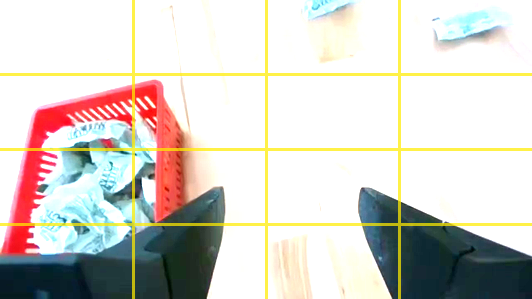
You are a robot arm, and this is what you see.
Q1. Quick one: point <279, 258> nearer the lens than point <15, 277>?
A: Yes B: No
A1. B

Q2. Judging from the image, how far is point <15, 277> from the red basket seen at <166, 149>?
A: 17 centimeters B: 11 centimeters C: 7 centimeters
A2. A

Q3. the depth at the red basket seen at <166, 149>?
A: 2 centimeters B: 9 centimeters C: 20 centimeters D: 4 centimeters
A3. C

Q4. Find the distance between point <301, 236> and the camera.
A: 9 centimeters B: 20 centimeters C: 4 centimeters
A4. B

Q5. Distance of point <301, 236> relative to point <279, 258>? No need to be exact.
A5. 2 centimeters.

